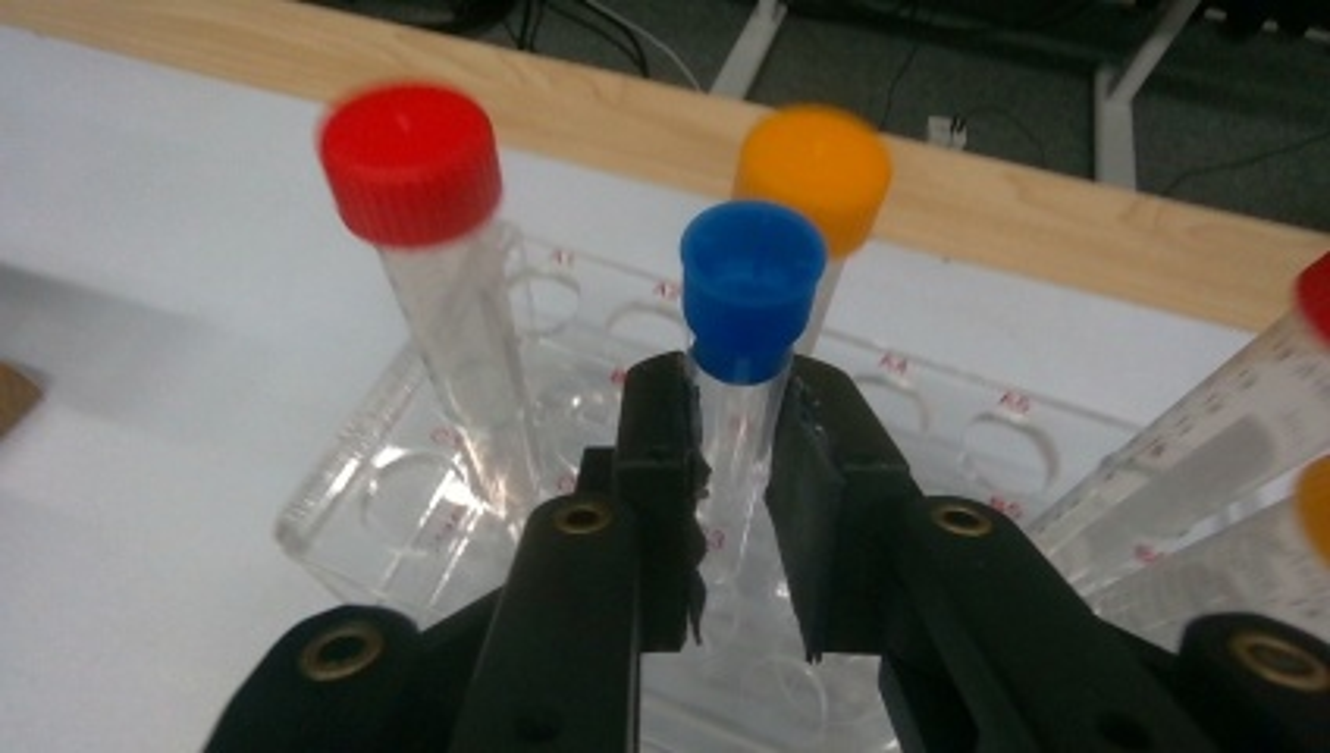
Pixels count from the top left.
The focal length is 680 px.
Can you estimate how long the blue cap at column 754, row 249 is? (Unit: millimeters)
About 18 mm
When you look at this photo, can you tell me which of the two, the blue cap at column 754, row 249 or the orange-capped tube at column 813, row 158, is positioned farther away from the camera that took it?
The orange-capped tube
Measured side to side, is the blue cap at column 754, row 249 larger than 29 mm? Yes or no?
No
